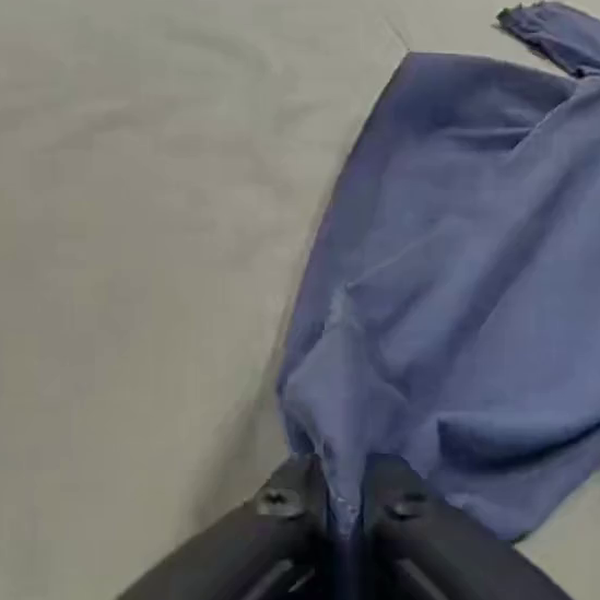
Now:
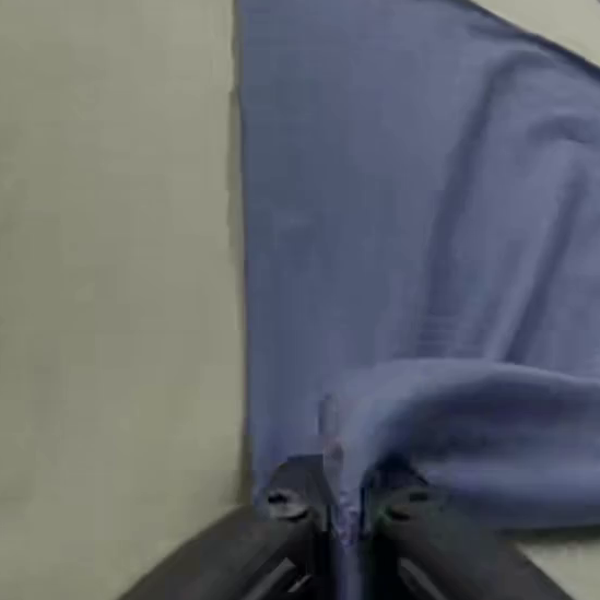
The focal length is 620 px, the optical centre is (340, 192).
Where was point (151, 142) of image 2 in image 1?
[104, 305]
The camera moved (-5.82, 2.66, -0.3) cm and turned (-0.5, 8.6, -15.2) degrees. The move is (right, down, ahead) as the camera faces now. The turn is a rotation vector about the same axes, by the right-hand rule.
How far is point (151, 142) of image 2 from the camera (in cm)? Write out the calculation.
In image 1: (104, 305)
Lens distortion: too large to triangulate
Estimated depth ~ 19.2 cm
